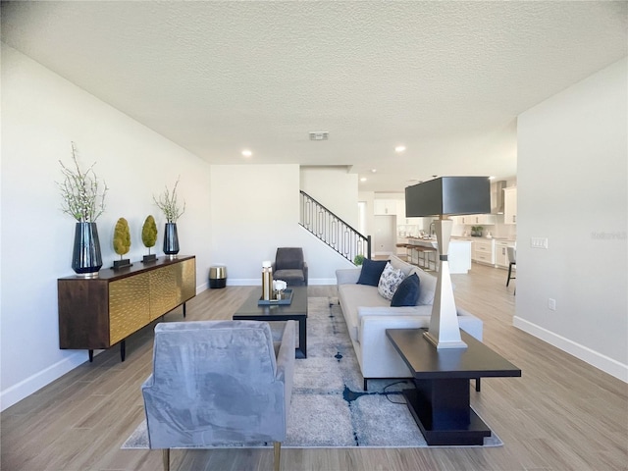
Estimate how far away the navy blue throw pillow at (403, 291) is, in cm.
253.9
